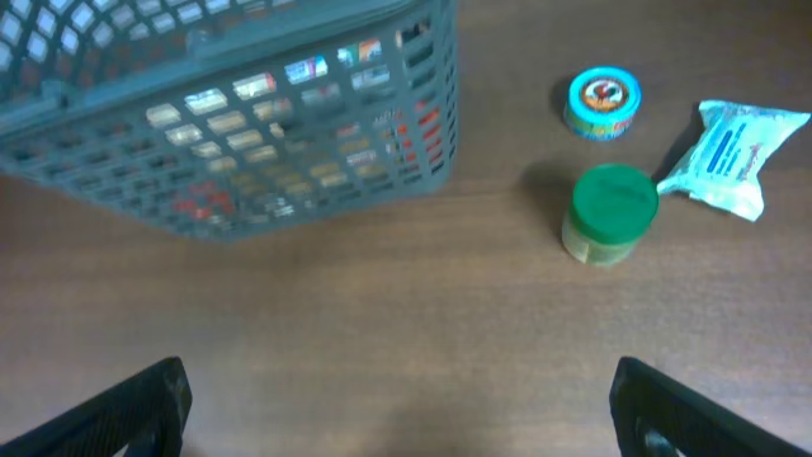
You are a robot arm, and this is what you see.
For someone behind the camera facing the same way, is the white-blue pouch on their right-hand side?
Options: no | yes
yes
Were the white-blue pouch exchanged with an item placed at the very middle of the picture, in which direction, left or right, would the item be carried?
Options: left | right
right
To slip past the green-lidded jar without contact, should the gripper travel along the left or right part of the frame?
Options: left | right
left
